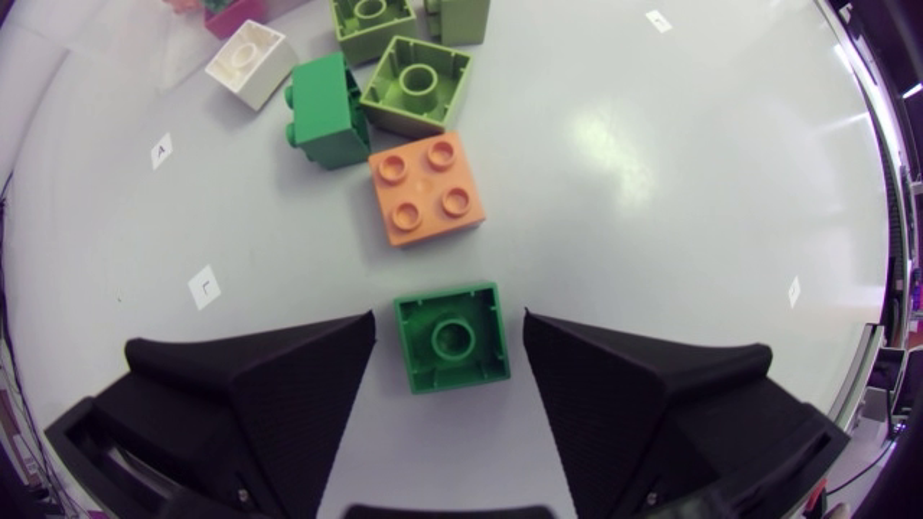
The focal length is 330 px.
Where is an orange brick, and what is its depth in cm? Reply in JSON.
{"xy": [427, 189], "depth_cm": 10.3}
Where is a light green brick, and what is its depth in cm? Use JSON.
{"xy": [416, 84], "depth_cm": 11.4}
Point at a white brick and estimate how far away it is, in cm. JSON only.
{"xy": [251, 62], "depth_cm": 10.6}
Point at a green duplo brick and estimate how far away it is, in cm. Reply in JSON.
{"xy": [452, 336], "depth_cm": 10.6}
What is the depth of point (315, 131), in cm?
9.2
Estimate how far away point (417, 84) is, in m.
0.114
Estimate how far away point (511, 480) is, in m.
0.112
